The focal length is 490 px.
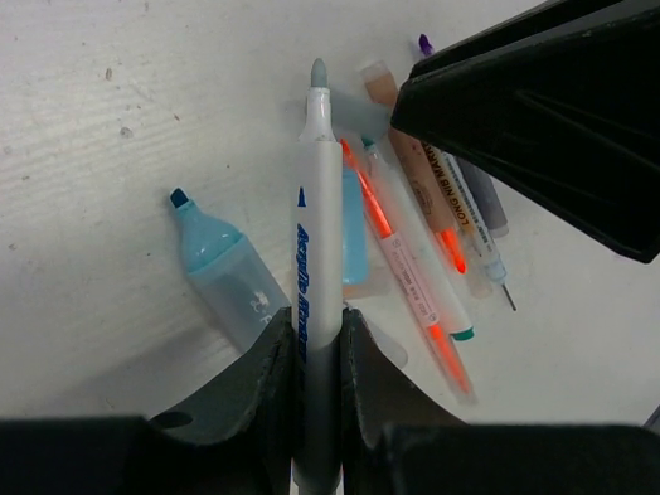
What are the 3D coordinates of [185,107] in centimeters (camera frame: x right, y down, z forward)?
(-5.0, -4.8, 17.1)

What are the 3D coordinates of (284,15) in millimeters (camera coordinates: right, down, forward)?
(-18, -90, 189)

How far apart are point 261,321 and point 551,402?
7.95 inches

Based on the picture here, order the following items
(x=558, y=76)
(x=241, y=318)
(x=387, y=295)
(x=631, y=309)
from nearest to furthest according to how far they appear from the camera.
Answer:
1. (x=558, y=76)
2. (x=241, y=318)
3. (x=387, y=295)
4. (x=631, y=309)

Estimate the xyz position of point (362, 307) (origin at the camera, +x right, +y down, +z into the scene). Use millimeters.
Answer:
(14, 26, 211)

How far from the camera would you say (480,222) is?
0.780 ft

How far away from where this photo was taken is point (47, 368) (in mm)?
152

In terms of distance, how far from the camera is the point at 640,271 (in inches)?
13.35

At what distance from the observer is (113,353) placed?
0.530ft

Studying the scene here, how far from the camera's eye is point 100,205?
15.8cm

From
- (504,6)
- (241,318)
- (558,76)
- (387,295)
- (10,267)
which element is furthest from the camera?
(504,6)

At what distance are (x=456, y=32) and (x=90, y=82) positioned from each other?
0.170 metres

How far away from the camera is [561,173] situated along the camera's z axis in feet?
0.399

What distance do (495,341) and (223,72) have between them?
18.8cm

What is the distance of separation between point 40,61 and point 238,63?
0.206 feet

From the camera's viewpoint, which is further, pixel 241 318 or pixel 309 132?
pixel 241 318

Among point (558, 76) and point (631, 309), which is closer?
point (558, 76)

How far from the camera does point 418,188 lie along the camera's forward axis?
22.2 centimetres

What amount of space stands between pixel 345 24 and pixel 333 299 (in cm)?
13.6

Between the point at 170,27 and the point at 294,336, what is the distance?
0.116 metres

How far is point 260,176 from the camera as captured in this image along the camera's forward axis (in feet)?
0.609

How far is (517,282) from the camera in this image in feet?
0.877

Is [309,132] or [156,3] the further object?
[156,3]
